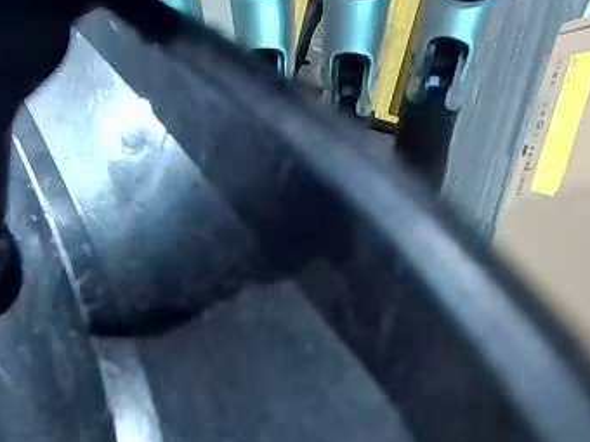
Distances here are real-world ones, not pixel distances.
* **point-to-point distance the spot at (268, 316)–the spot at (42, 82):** 7 cm
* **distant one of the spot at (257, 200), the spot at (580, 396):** The spot at (257, 200)
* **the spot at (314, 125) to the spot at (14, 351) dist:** 9 cm
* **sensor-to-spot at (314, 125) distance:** 8 cm
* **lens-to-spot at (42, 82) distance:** 7 cm
